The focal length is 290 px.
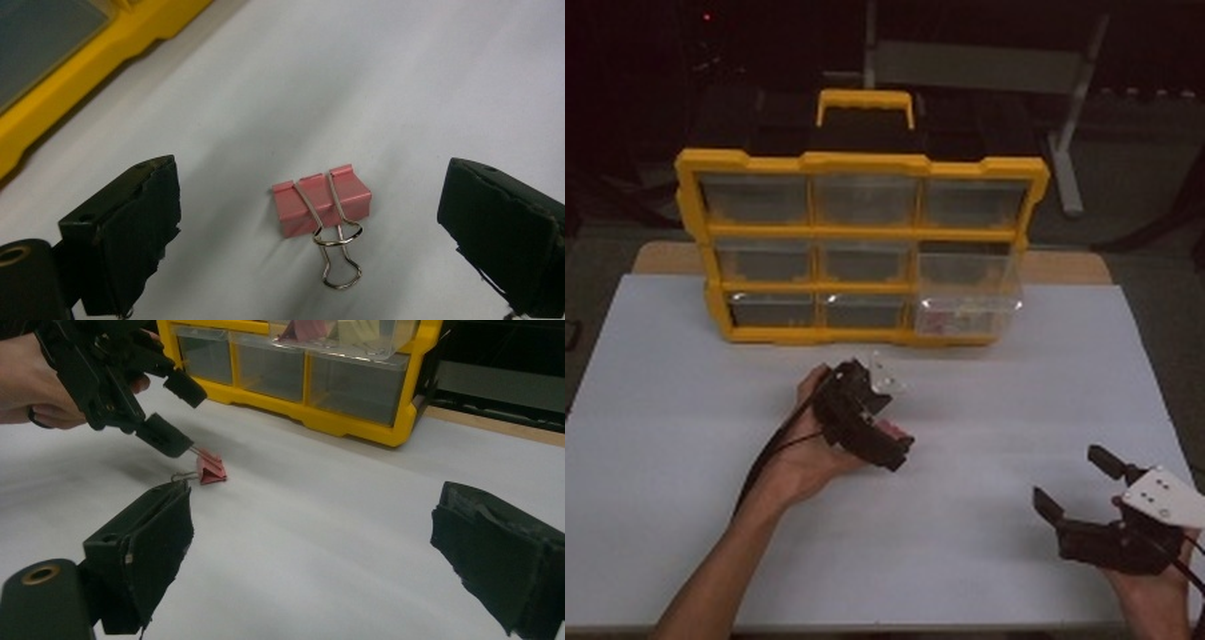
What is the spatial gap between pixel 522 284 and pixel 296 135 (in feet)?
0.380

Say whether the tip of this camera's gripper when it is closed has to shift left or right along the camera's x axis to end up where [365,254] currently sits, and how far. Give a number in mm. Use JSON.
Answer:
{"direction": "right", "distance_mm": 30}

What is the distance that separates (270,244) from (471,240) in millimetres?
88

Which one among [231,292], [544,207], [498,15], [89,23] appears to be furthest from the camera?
[498,15]

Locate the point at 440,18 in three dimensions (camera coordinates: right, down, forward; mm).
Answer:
(102, -92, 185)

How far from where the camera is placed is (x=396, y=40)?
0.594 ft

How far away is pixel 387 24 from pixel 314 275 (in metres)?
0.159

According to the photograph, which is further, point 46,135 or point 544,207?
point 46,135

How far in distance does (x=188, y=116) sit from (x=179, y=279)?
9.0 cm

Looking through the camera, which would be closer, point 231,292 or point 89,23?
point 231,292

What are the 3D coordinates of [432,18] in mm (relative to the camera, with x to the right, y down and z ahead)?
(97, -92, 186)

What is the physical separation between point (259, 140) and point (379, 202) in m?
0.072

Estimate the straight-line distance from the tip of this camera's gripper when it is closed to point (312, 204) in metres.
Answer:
0.023

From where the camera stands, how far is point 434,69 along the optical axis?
0.564ft

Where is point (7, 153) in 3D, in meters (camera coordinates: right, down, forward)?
(-0.147, -0.003, 0.153)

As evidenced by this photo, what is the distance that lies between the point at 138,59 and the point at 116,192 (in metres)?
0.150

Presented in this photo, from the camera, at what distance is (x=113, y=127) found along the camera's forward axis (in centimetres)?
17.2

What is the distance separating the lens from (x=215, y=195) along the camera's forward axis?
0.153m

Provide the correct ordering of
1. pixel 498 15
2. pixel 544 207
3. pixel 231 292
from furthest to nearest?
pixel 498 15 > pixel 231 292 > pixel 544 207

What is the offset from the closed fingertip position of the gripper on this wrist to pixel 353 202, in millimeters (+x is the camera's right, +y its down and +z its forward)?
(22, 11, 15)

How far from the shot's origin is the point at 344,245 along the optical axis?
139mm

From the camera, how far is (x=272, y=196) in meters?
0.151

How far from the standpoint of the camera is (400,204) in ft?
0.475

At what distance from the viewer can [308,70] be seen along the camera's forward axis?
0.178 m

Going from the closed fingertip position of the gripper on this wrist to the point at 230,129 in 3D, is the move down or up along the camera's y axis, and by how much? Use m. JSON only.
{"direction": "up", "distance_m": 0.025}

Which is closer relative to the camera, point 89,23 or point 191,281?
point 191,281

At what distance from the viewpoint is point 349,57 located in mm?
179
